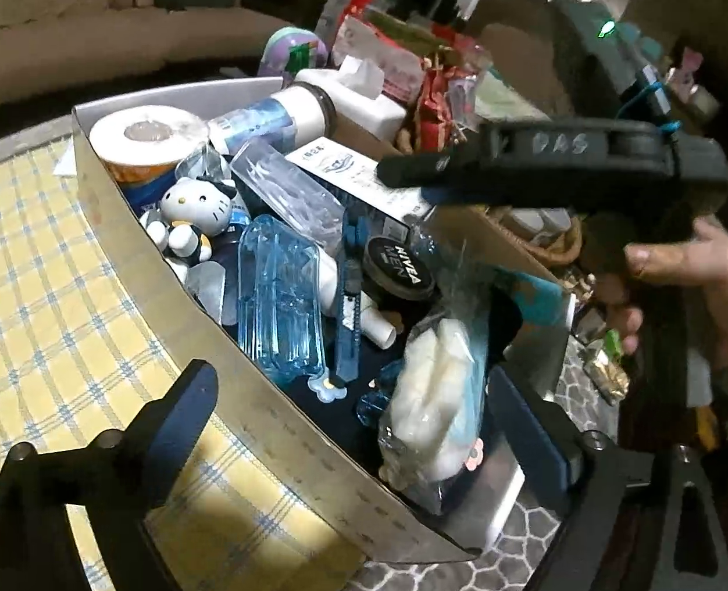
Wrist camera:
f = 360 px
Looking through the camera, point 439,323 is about 19.4 cm away.
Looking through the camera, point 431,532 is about 13.7 cm away.
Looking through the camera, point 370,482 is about 14.3 cm away.
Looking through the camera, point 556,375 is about 22.2 cm away.
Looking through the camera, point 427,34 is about 49.1 cm away.
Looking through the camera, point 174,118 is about 26.0 cm away.
